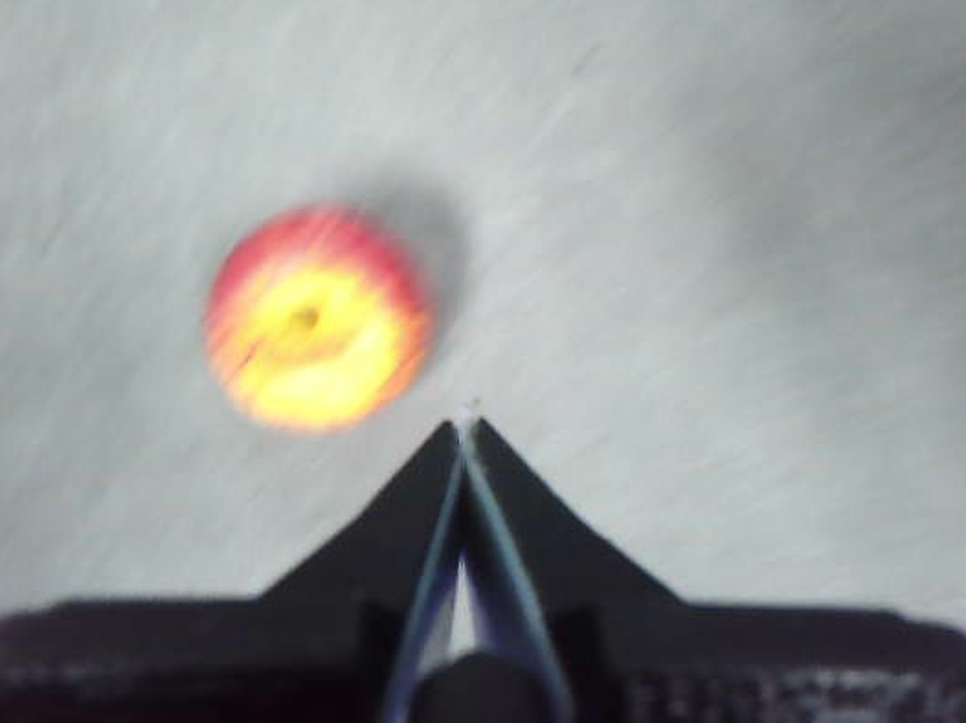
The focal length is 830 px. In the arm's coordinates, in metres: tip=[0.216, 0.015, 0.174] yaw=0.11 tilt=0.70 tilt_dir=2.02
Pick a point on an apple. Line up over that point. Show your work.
Apple: at (316, 318)
Where the gripper would land: (591, 483)
Error right in the picture ≈ -0.080 m
Error up in the picture ≈ 0.050 m
Picture right, in the arm's axes = (cos(yaw), sin(yaw)) = (cos(0.11), sin(0.11)) = (0.994, 0.110)
Picture up, in the arm's axes = (-sin(yaw), cos(yaw)) = (-0.110, 0.994)
Move = error right × picture right + error up × picture up = -0.080 × (0.994, 0.110) + 0.050 × (-0.110, 0.994) = (-0.085, 0.041) m
Goal = tip + move = (0.216, 0.015) + (-0.085, 0.041) = (0.131, 0.056) m
Length of the move = √((-0.085)² + 0.041²) = 0.094 m
Lined up to begin with (within 0.02 m)? 0.094 ≥ 0.02, so no
